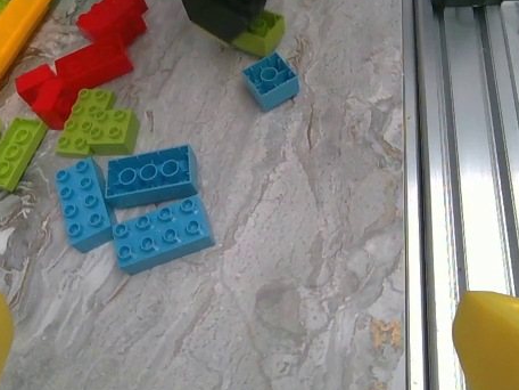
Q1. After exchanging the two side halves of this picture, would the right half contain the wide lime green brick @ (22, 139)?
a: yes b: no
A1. a: yes

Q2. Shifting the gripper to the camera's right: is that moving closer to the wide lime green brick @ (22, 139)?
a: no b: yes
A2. a: no

